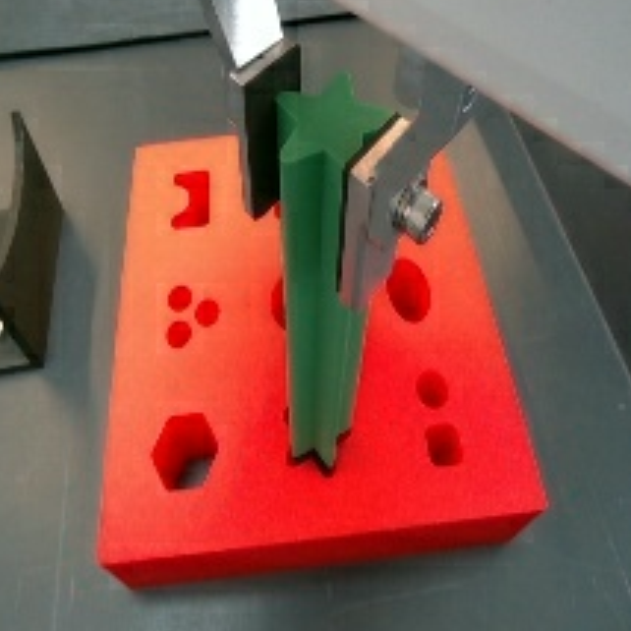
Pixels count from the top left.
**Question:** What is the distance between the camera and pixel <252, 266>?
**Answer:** 29.5 centimeters

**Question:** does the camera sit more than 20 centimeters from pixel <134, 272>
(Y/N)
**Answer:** Y

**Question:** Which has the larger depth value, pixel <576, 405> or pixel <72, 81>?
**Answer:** pixel <72, 81>

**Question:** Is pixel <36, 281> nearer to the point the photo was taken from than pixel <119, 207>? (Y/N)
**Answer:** Y

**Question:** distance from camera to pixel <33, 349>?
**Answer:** 30.3 centimeters

